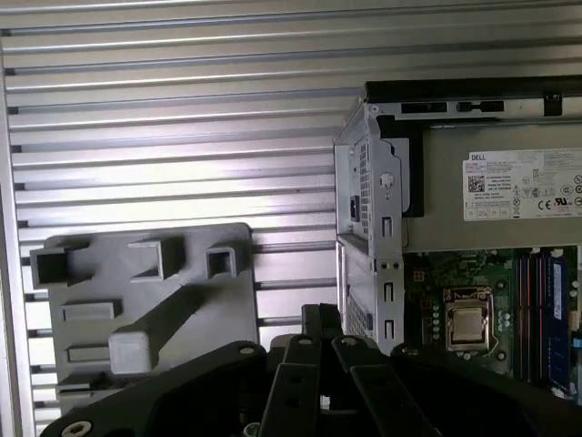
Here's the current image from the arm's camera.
Prompt: When you look at this picture and think about how far things are from the camera, which would you say is nearer, the surface at (399, 222) or the surface at (152, 289)?
Response: surface at (399, 222)

Prompt: So how far away from us is the surface at (413, 268) in this picture in inches? No need to be exact. Digits only.
Response: 14

Prompt: distance camera the surface at (504, 46)
Give it in inches. No need to be exact. Digits only.
Response: 14

Prompt: Can you tell how far the surface at (357, 45) is from the camera in inches? No need to be exact. Digits only.
Response: 14

Prompt: Let me know whether the surface at (48, 238) is farther from the camera than 30 inches. Answer yes or no.
Response: No

Prompt: How far does the camera sit from the surface at (487, 260) in inches? No need to be exact. Digits only.
Response: 14

